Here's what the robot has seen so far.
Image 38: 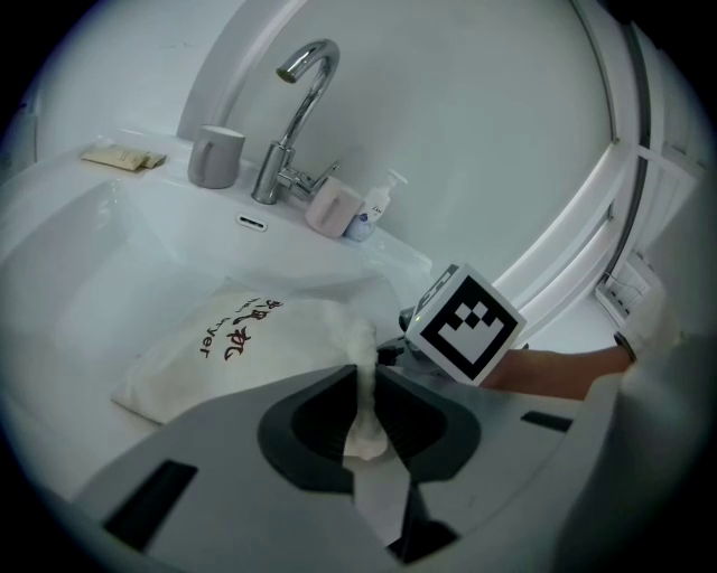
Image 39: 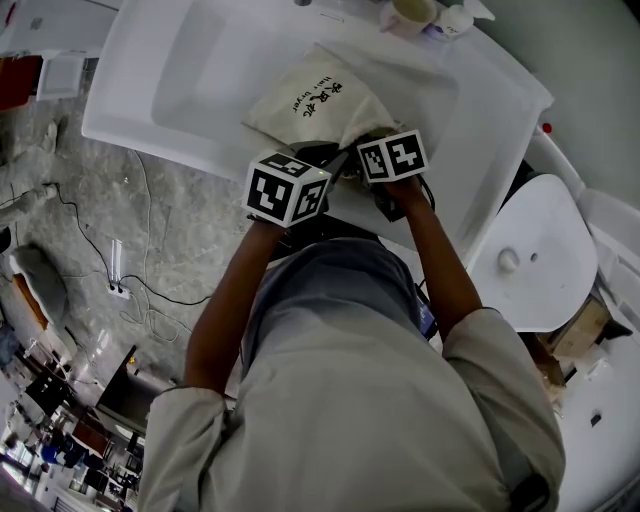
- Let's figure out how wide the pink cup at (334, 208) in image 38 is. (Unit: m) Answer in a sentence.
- The pink cup at (334, 208) in image 38 is approximately 0.079 m in width.
